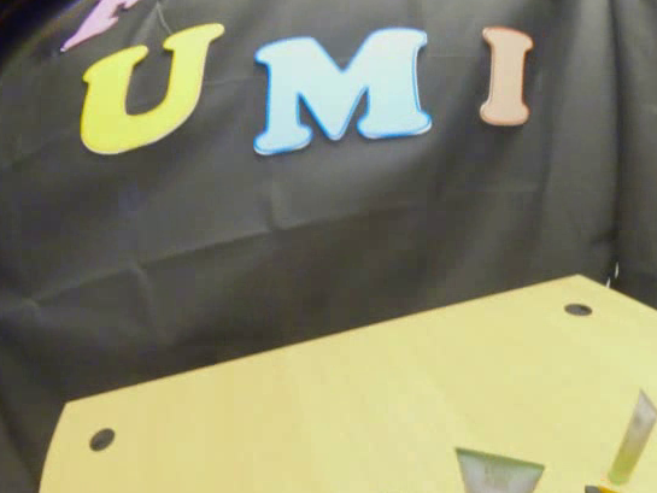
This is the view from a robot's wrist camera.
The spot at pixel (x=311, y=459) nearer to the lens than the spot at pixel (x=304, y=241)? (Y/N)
Y
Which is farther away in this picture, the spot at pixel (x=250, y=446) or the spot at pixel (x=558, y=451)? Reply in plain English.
the spot at pixel (x=250, y=446)
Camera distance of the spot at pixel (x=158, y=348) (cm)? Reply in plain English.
That's 76.8 cm.
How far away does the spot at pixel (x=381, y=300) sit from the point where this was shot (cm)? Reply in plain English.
Maybe 80.8 cm.
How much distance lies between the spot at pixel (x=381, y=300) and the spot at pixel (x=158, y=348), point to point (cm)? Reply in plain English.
About 51.9 cm.
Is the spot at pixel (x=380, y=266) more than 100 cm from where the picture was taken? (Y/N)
N
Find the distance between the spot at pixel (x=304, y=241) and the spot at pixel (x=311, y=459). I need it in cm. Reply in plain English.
They're about 50.0 cm apart.
